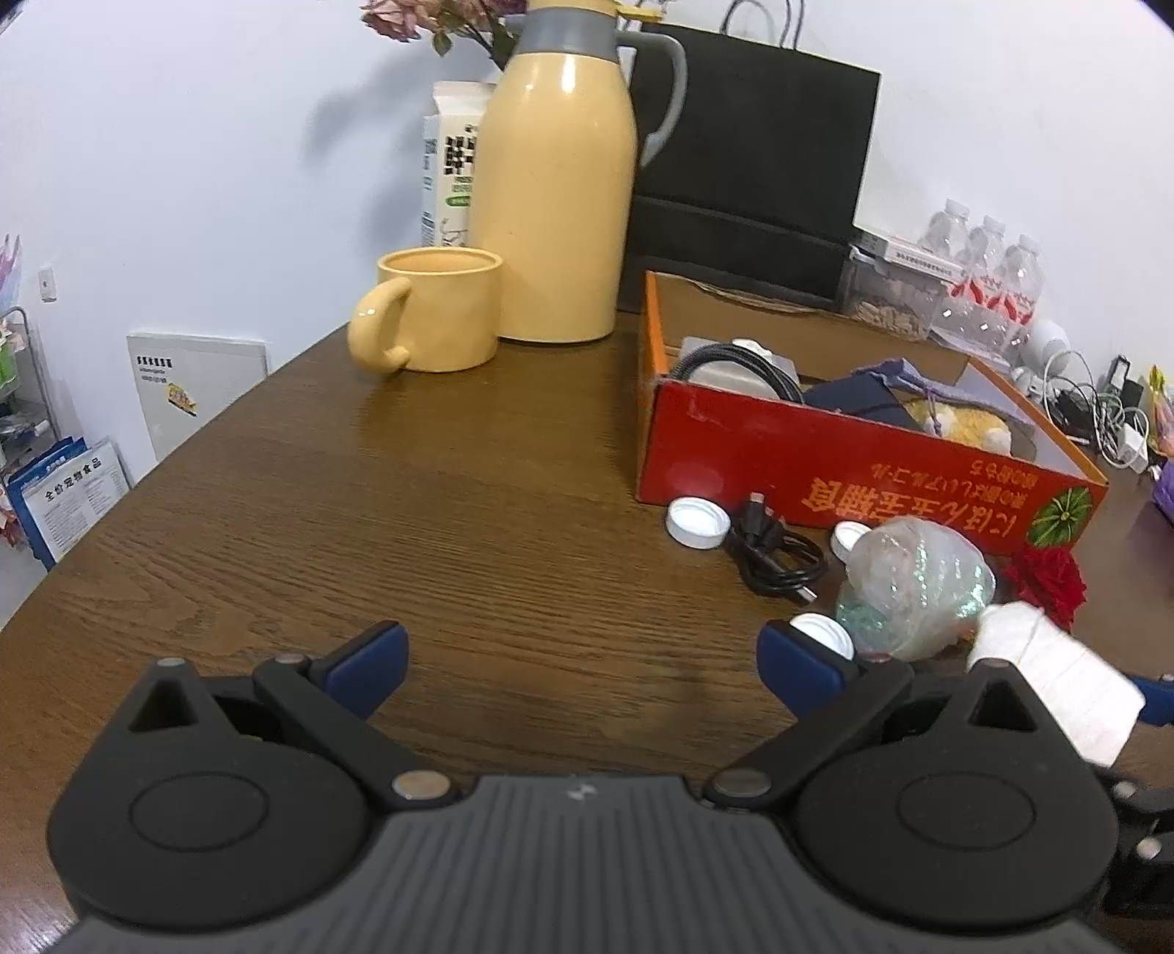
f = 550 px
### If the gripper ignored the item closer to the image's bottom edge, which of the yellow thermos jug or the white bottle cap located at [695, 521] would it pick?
The yellow thermos jug.

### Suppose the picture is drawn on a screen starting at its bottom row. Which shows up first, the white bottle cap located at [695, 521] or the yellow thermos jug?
The white bottle cap.

